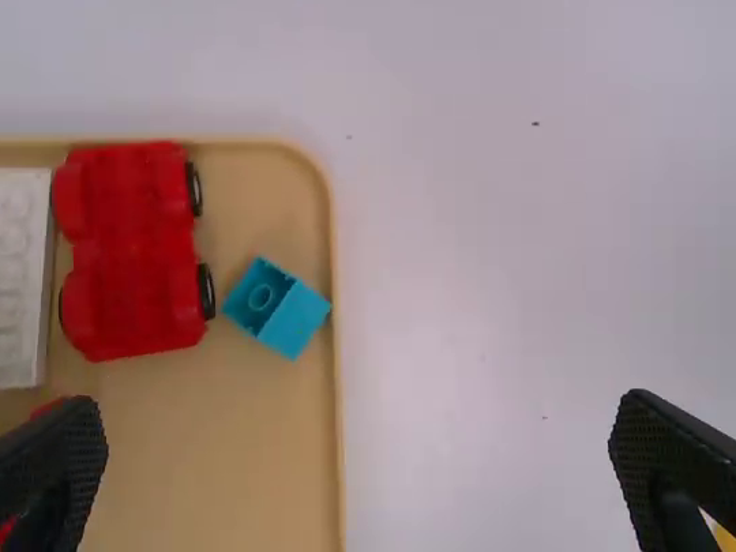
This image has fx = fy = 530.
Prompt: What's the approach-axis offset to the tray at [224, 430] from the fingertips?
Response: Approx. 11.5cm.

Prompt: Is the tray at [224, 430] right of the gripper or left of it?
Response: I'm going with left.

